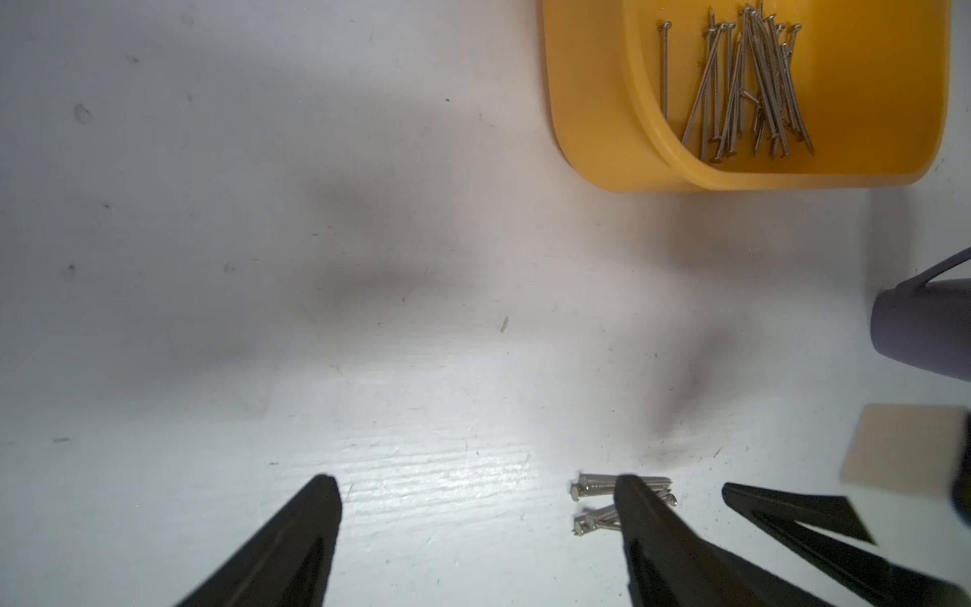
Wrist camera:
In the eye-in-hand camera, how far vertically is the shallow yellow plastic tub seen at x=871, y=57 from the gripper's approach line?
4.6 in up.
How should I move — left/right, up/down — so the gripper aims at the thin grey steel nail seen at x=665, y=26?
4.2 in right, then 5.1 in up.
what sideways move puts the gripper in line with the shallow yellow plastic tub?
9.8 in right.
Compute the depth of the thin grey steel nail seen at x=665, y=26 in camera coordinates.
7.6 in.
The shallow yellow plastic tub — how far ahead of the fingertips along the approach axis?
7.7 in.
